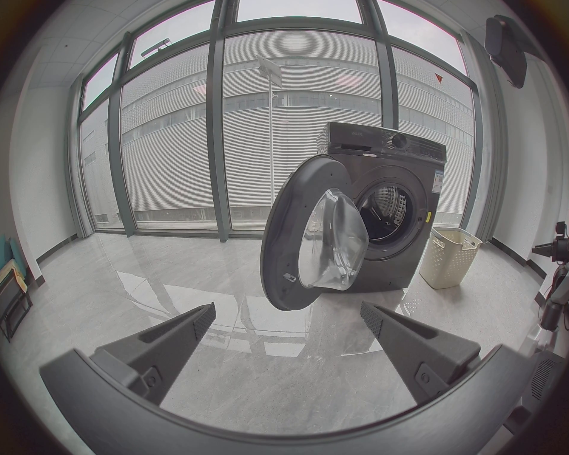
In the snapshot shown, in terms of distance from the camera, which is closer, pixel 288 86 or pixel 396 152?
pixel 396 152

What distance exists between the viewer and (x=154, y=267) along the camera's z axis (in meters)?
0.985

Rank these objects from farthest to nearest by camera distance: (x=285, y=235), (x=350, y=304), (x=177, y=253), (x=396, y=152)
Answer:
1. (x=177, y=253)
2. (x=350, y=304)
3. (x=396, y=152)
4. (x=285, y=235)

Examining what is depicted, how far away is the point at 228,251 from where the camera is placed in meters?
1.246

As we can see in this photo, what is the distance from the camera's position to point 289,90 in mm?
1003

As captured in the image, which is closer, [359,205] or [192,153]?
[359,205]

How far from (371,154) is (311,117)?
33.39 inches

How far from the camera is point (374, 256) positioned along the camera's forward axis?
0.689m

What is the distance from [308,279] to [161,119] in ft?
6.230

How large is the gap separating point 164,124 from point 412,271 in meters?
2.321

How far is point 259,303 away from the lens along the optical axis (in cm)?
75.9

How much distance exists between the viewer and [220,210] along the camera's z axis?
1289 mm

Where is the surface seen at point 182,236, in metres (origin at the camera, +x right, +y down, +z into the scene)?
(-1.114, 0.103, 1.506)

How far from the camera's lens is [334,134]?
496 mm

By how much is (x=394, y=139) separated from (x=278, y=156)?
933mm

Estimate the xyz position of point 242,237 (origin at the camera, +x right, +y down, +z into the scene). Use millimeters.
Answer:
(-408, 97, 1464)

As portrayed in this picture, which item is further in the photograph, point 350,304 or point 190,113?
point 190,113

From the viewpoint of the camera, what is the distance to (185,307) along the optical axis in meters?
0.694

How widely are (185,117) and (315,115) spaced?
1.169 meters

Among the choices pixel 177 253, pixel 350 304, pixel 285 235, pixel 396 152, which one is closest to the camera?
pixel 285 235

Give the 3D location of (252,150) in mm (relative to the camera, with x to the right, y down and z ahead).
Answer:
(-274, -655, 1223)

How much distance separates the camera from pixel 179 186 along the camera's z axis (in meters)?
1.357

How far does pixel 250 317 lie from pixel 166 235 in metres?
1.497
